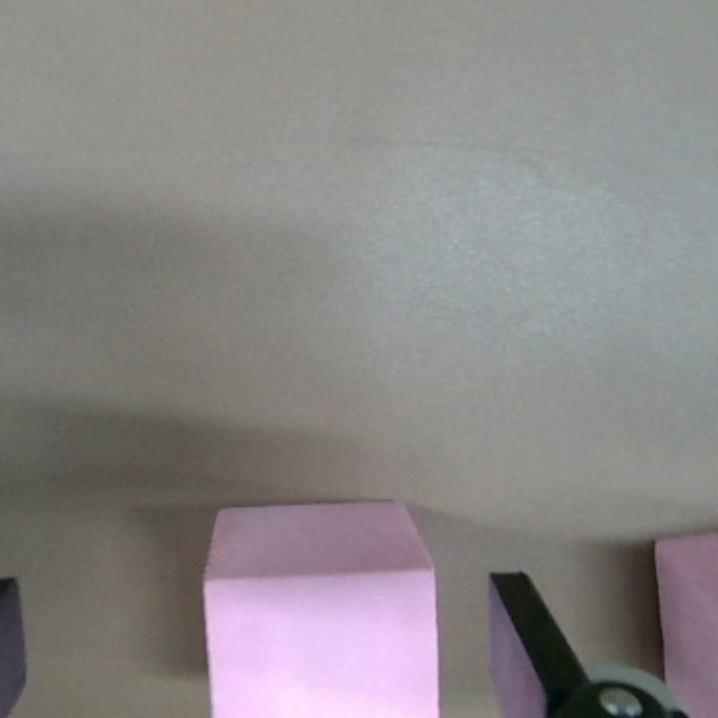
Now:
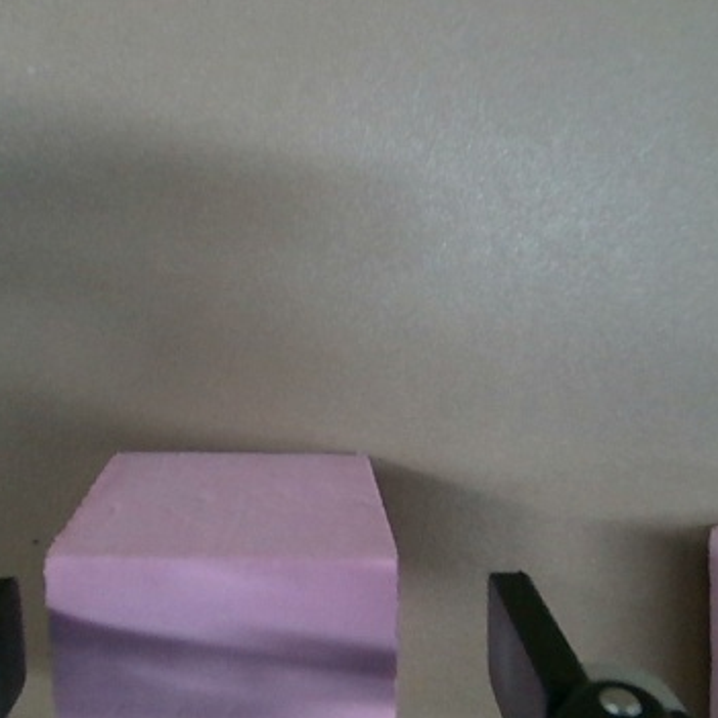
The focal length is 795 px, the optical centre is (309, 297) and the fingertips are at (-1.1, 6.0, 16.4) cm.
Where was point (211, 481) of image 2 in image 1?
[295, 525]
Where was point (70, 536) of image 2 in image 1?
[214, 567]
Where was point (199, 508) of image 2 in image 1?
[292, 544]
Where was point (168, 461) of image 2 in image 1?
[260, 513]
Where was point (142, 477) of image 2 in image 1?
[245, 525]
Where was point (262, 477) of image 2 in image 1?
[330, 520]
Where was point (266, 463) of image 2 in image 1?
[331, 510]
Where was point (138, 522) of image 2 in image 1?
[255, 555]
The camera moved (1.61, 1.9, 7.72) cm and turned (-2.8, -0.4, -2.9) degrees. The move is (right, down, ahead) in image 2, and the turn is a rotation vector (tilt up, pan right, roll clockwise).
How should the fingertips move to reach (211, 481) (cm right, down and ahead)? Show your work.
Match in image 1: (295, 525)
Lens distortion: small
Corrected for the turn = (295, 525) rotated by (2.8, 0.4, 2.9) degrees = (290, 483)
Disparity in x = 290 − 211 = 79 px
Pixels from centre = 290 − 309 = -19 px
Depth = (focal length × move right − pixels from centre × move ahead) / disparity = (795 × 1.61 − (-19) × 7.72) / 79 = (1279.95 − (-146.68)) / 79 = 1426.63 / 79 = 18.1 cm
Right of the camera = (x − centre x) × depth / focal length = (211 − 309) × 18.1 / 795 = -2.2 cm
Down from the camera = (y − centre y) × depth / focal length = (481 − 297) × 18.1 / 795 = 4.2 cm
Offset = (right, down, depth) − fingertips = (-2.2, 4.2, 18.1) − (-1.1, 6.0, 16.4) = (-1.1, -1.8, 1.7) cm
Would closing now pinch that exact spot? no
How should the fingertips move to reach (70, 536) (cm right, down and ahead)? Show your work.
Match in image 1: (214, 567)
Lens distortion: small
Corrected for the turn = (214, 567) rotated by (2.8, 0.4, 2.9) degrees = (209, 519)
Disparity in x = 209 − 70 = 139 px
Pixels from centre = 209 − 309 = -100 px
Depth = (focal length × move right − pixels from centre × move ahead) / disparity = (795 × 1.61 − (-100) × 7.72) / 139 = (1279.95 − (-772)) / 139 = 2051.95 / 139 = 14.8 cm
Right of the camera = (x − centre x) × depth / focal length = (70 − 309) × 14.8 / 795 = -4.4 cm
Down from the camera = (y − centre y) × depth / focal length = (536 − 297) × 14.8 / 795 = 4.4 cm
Offset = (right, down, depth) − fingertips = (-4.4, 4.4, 14.8) − (-1.1, 6.0, 16.4) = (-3.3, -1.6, -1.6) cm
Would closing now pinch that exact spot? maybe
